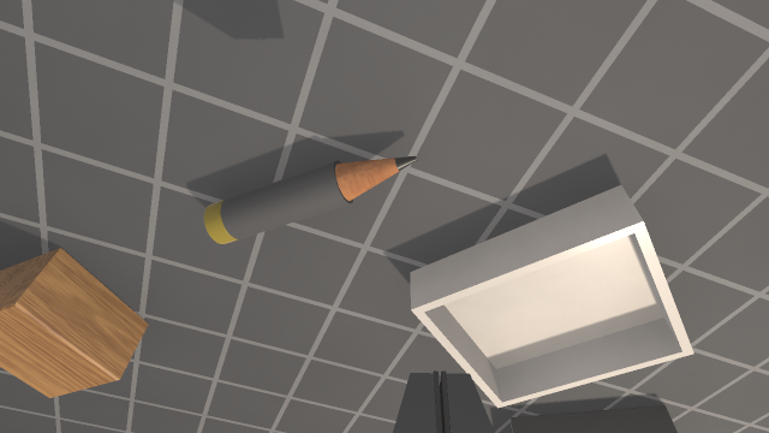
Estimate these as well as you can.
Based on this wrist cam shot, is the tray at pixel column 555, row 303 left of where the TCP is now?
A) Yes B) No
B
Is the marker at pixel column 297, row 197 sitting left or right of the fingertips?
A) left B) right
A
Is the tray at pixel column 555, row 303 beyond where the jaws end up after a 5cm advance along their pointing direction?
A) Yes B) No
A
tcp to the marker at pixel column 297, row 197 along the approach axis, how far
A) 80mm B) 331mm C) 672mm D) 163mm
A
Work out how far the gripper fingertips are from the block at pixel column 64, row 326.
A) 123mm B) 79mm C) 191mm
C
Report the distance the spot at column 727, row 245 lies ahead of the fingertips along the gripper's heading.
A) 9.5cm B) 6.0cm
A
